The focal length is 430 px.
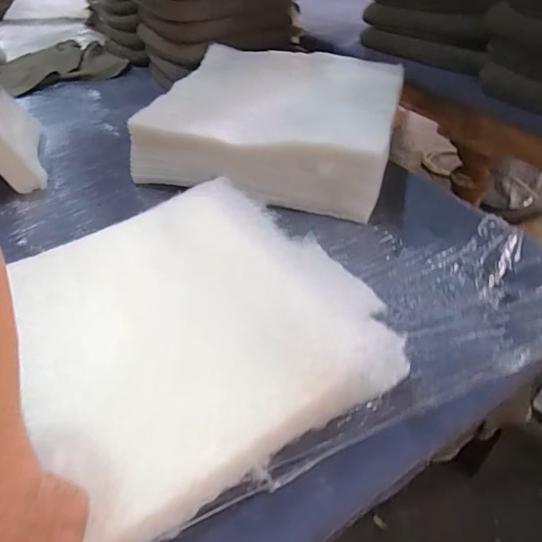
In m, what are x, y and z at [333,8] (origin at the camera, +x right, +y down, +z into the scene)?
(0.250, -1.056, 1.580)

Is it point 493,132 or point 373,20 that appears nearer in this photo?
point 493,132

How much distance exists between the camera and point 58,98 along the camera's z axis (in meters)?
1.346

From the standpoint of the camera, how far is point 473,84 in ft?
3.426

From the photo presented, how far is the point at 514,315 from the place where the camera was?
2.315ft

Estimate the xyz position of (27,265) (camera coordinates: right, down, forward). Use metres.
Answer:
(-0.407, -0.014, 0.683)

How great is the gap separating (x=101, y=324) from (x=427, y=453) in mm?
458

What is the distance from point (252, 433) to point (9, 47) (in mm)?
2565

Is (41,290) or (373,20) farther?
(373,20)

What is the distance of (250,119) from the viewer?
0.916 m

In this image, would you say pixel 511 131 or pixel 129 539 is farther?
pixel 511 131

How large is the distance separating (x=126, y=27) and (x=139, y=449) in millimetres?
1570

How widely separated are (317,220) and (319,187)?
70 millimetres

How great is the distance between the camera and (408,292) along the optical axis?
29.19 inches

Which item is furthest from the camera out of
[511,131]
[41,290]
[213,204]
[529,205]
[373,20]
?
[529,205]

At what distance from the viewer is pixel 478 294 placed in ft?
2.409

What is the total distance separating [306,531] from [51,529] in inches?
10.35

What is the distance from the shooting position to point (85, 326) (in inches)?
24.06

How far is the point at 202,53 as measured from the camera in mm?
1218

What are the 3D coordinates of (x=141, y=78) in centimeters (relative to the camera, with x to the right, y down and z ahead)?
(-49.7, -74.2, 149.5)

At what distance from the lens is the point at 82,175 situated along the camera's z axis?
101.5 centimetres

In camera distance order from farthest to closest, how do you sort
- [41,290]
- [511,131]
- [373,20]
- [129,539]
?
[373,20]
[511,131]
[41,290]
[129,539]

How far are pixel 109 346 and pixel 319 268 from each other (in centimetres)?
35.1
